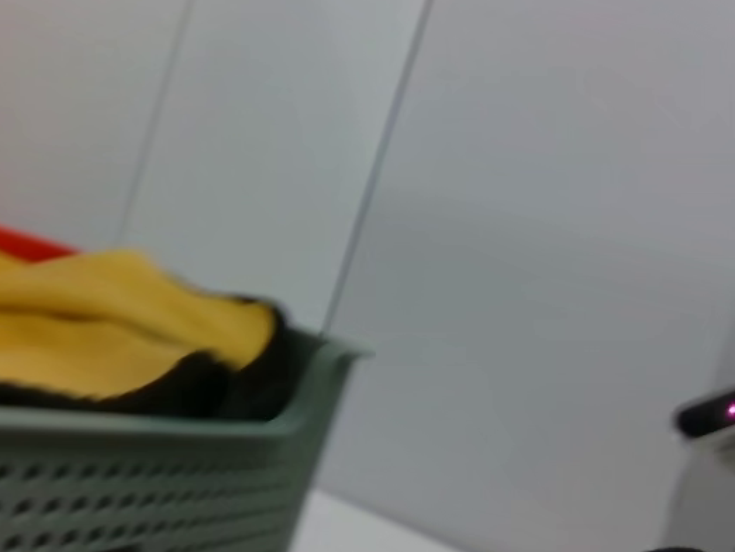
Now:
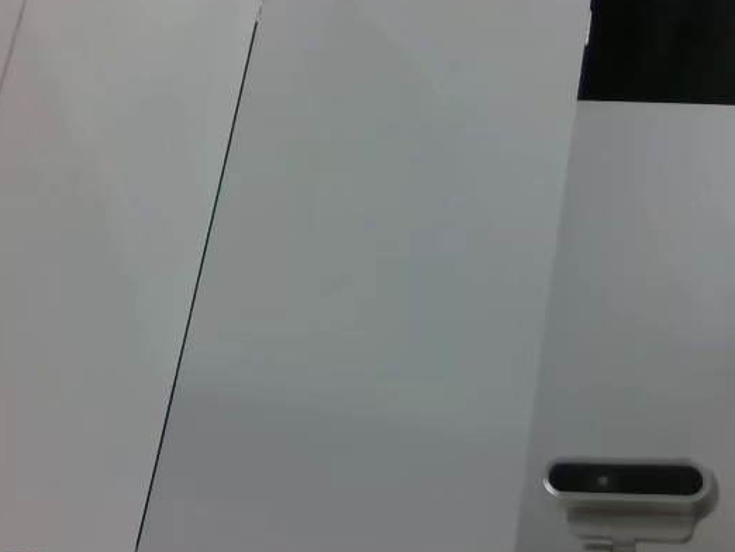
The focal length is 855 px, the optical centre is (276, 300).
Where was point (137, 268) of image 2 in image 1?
[346, 69]
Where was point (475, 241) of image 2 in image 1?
[715, 65]
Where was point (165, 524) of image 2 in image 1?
[347, 326]
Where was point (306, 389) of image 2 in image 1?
[502, 210]
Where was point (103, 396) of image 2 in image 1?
[303, 194]
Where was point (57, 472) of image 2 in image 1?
[257, 259]
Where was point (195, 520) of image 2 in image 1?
[375, 325]
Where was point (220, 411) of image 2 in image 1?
[411, 225]
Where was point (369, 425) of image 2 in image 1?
[565, 253]
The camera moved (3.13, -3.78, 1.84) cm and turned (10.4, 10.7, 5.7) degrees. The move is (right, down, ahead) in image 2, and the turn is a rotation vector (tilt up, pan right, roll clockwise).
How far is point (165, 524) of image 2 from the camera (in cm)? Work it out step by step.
Match in image 1: (347, 326)
Lens distortion: small
Corrected for the turn = (347, 326) rotated by (-10.4, -10.7, -5.7) degrees = (197, 485)
Disparity in y = 485 - 524 = -39 px
Pixels from centre = 485 - 300 = 185 px
Depth = (focal length * move down - pixels from centre * move ahead) / disparity = (855 * (-3.78) - 185 * 1.84) / (-39) = (-3231.9 - 340.4) / (-39) = -3572.3 / (-39) = 91.6 cm
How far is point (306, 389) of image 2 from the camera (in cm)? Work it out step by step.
Match in image 1: (502, 210)
Lens distortion: small
Corrected for the turn = (502, 210) rotated by (-10.4, -10.7, -5.7) degrees = (335, 353)
Disparity in y = 353 - 389 = -36 px
Pixels from centre = 353 - 300 = 53 px
Depth = (focal length * move down - pixels from centre * move ahead) / disparity = (855 * (-3.78) - 53 * 1.84) / (-36) = (-3231.9 - 97.52) / (-36) = -3329.42 / (-36) = 92.5 cm
